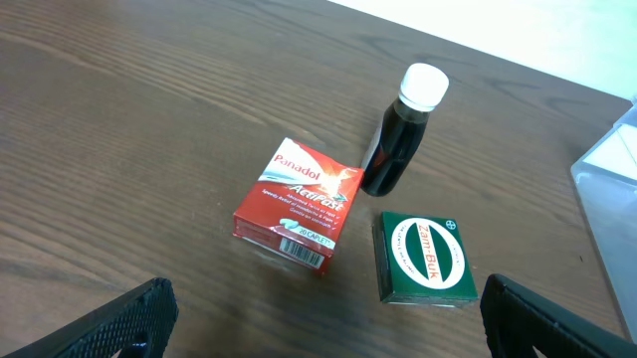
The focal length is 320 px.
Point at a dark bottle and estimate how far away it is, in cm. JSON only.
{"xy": [396, 138], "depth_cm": 24.3}
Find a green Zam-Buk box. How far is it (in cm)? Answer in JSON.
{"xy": [423, 269], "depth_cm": 22.2}
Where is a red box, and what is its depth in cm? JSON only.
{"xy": [291, 214], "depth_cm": 22.3}
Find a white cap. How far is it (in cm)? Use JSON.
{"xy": [425, 81], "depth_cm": 22.0}
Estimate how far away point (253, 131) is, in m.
0.31
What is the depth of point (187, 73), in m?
0.34
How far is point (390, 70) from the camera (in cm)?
43.7
